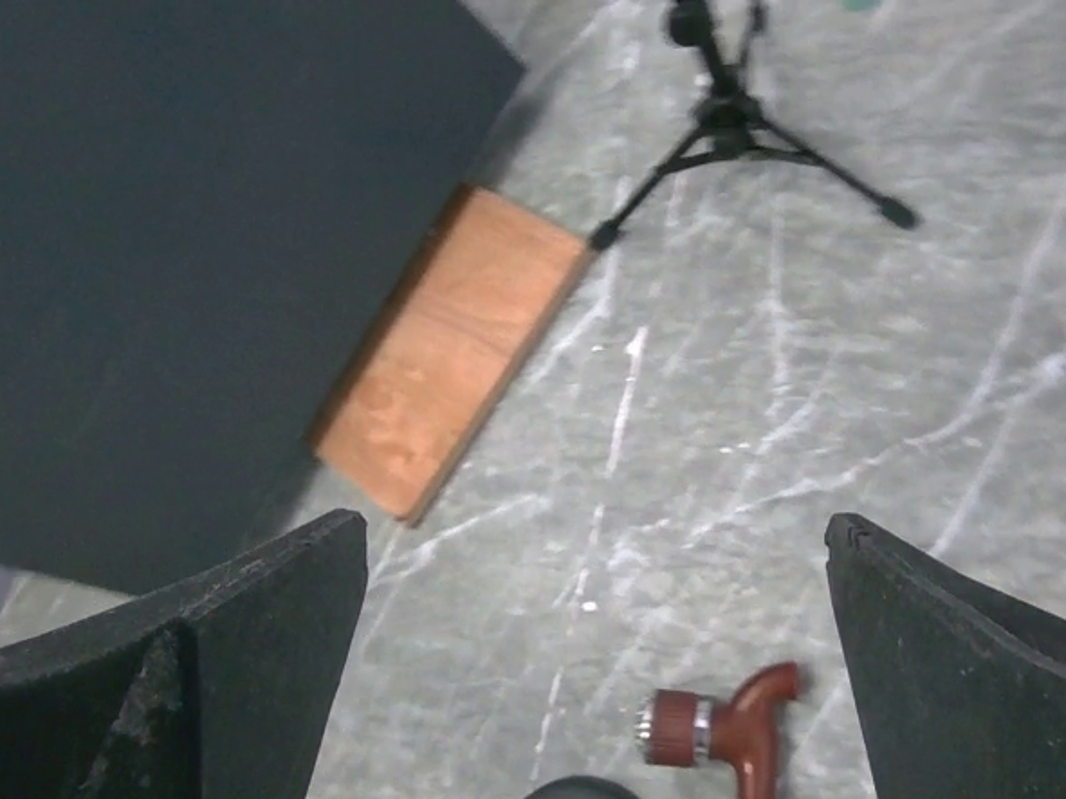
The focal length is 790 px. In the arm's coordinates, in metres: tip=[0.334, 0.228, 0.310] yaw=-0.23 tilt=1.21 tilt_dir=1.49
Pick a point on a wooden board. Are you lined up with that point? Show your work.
Wooden board: at (493, 275)
Going straight down, the gripper lands at: (824, 627)
Offset right in the picture: about -0.200 m
Offset up in the picture: about 0.235 m
Picture right, in the arm's axes = (cos(yaw), sin(yaw)) = (cos(-0.23), sin(-0.23)) = (0.974, -0.228)
Picture up, in the arm's axes = (-sin(yaw), cos(yaw)) = (0.228, 0.974)
Move = offset right * picture right + offset up * picture up = -0.200 * (0.974, -0.228) + 0.235 * (0.228, 0.974) = (-0.141, 0.274) m
Goal = tip + move = (0.334, 0.228) + (-0.141, 0.274) = (0.193, 0.502) m
Distance to move = sqrt((-0.141)^2 + 0.274^2) = 0.308 m
Lined up (within 0.02 m)? 0.308 >= 0.02, so no
